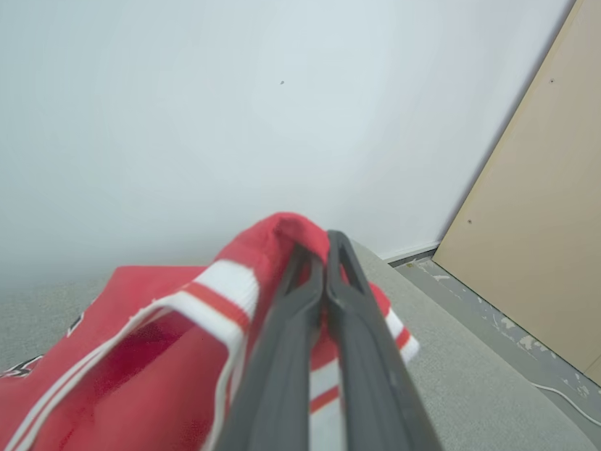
Distance from camera to the spot at pixel (376, 225): does it exceed 75 centimeters?
[A] No
[B] Yes
Answer: B
Distance from camera to the spot at pixel (133, 95): does it exceed 20 centimeters?
[A] Yes
[B] No
Answer: A
Distance from camera to the spot at pixel (330, 166): does it exceed 55 centimeters?
[A] Yes
[B] No
Answer: A
